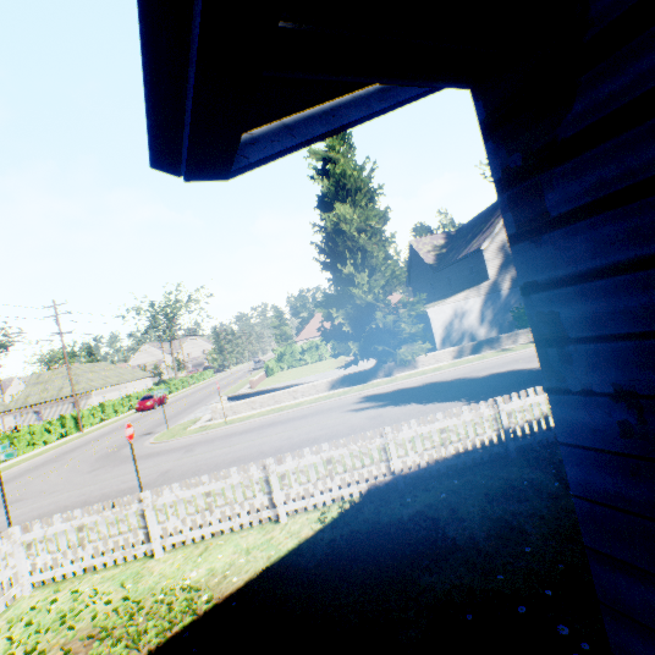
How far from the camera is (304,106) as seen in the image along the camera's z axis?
5.97 ft

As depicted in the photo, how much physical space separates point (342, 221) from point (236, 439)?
44.1ft

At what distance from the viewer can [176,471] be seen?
1426 cm

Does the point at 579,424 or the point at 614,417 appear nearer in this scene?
the point at 614,417

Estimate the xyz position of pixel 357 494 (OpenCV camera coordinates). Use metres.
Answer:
(0.64, 3.46, 8.21)

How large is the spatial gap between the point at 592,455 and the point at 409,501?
6623 millimetres

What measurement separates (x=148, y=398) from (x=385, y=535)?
41.7 meters

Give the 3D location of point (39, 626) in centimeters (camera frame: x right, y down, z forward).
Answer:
(-462, 480, 660)

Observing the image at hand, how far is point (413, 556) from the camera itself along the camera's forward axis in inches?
228

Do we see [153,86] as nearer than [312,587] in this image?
Yes

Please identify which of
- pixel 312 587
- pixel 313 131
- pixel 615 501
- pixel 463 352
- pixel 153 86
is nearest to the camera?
pixel 153 86

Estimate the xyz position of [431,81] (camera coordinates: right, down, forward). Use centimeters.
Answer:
(44, -103, 159)

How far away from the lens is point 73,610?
6.73 metres

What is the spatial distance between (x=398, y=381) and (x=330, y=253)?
29.5 feet

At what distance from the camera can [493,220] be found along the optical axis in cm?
2935

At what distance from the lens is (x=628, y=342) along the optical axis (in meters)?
1.34

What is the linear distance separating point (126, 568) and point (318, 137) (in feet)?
29.5

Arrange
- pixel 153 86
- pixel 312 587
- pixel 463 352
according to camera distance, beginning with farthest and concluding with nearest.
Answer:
pixel 463 352 → pixel 312 587 → pixel 153 86

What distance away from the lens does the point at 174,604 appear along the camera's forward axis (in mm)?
6245

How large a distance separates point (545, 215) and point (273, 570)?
6775mm

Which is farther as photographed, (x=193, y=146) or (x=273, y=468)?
(x=273, y=468)

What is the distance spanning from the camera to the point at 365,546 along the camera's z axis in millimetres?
6282

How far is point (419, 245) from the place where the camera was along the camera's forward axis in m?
41.8
